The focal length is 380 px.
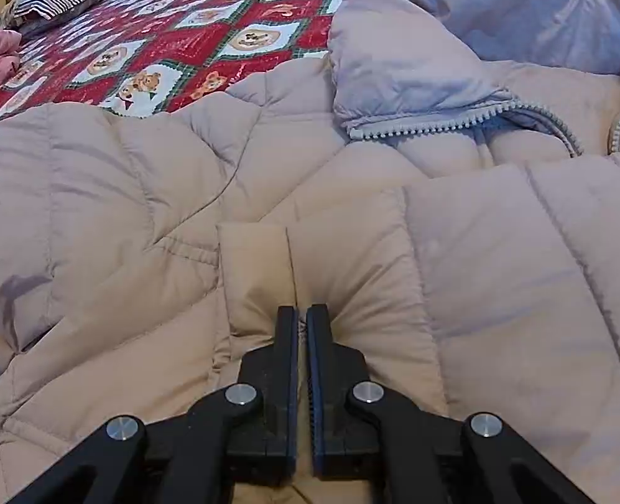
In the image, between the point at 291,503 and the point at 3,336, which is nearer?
the point at 291,503

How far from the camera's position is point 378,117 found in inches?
6.35

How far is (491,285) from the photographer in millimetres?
104

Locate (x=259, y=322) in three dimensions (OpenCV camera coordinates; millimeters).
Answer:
(-15, 22, 115)

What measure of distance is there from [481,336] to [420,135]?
0.095 meters

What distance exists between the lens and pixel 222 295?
0.132 meters

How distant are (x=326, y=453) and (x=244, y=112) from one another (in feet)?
0.586

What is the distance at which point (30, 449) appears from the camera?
0.298 ft

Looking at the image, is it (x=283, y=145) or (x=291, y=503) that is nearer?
(x=291, y=503)

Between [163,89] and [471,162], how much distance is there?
0.269m

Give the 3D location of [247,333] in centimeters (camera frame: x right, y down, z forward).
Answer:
(-1.9, 2.5, 11.4)

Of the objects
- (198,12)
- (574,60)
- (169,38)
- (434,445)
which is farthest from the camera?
(198,12)

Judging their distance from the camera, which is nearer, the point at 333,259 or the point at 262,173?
the point at 333,259

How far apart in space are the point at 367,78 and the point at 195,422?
0.153 meters

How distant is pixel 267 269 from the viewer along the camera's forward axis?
0.128 m

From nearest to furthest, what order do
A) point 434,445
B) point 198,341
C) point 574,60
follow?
point 434,445, point 198,341, point 574,60

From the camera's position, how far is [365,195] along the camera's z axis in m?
0.141

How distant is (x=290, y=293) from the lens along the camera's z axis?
12.4cm

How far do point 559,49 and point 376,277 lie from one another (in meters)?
0.223

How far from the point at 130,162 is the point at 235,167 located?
50 mm

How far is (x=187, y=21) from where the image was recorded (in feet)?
1.329

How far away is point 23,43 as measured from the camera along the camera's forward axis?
764 mm

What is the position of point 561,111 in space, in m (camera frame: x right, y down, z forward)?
(0.134, -0.070, 0.160)
